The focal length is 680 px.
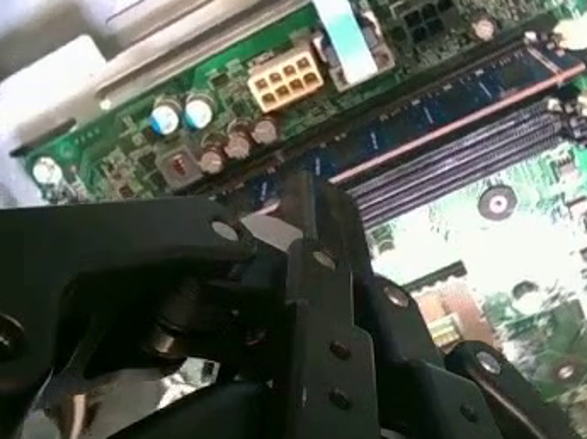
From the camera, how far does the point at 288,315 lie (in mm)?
99

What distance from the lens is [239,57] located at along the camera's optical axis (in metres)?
0.19

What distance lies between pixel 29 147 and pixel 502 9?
0.14 metres

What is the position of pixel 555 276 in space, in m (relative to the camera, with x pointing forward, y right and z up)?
(0.223, 0.087, -0.019)

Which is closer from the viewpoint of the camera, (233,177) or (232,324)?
(232,324)

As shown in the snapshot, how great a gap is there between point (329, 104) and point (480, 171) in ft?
0.16

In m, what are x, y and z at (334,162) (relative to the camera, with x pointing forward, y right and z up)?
(0.175, 0.011, 0.015)

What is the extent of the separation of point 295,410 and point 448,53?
13.9 cm

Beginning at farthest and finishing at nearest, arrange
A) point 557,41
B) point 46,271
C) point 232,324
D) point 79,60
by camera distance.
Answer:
1. point 79,60
2. point 557,41
3. point 232,324
4. point 46,271

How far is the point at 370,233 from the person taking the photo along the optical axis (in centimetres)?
21.5

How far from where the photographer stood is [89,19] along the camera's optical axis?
19.8 centimetres

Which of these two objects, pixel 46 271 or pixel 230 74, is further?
pixel 230 74

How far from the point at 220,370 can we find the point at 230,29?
0.383ft

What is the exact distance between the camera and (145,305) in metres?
0.10

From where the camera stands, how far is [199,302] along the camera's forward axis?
0.350 ft

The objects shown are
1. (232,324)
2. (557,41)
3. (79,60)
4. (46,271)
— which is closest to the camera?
(46,271)

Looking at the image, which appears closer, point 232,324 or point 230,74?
point 232,324

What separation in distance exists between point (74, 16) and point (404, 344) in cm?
14.6

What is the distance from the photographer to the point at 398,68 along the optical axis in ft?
0.62

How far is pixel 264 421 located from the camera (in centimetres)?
8.2

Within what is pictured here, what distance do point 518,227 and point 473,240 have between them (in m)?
0.01

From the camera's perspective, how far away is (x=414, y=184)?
0.20m

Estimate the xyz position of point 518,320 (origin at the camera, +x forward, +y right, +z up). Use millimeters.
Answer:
(231, 78, -35)
